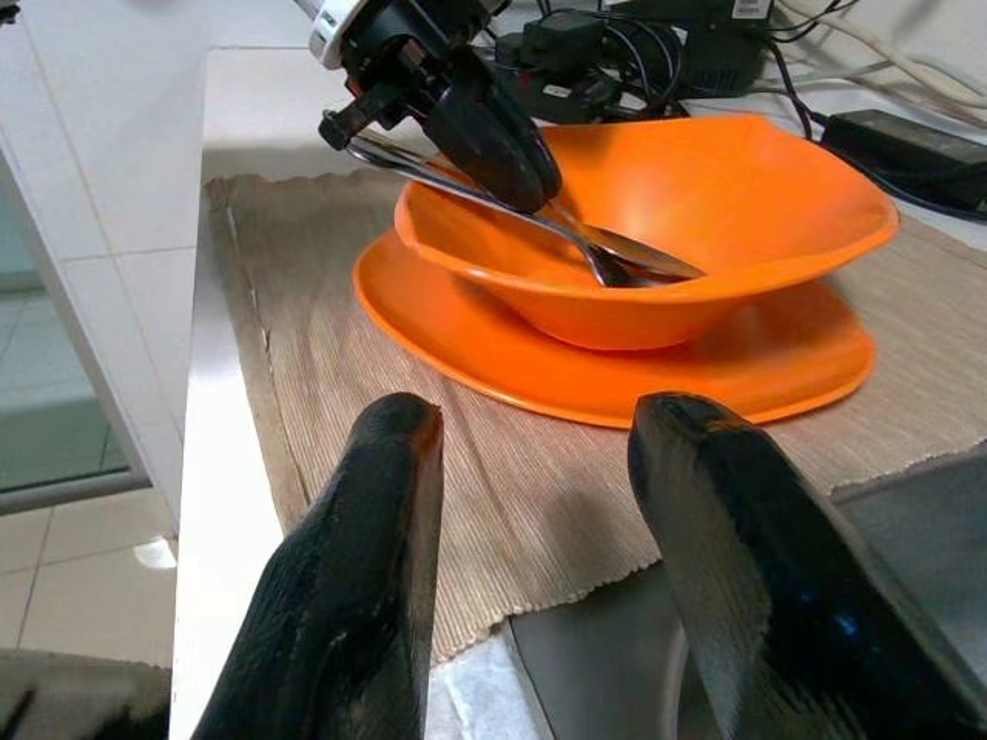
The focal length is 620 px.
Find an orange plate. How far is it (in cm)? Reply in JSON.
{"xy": [731, 193], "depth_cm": 31.2}
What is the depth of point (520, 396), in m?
0.227
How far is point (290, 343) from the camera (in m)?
0.258
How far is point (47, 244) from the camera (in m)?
0.771
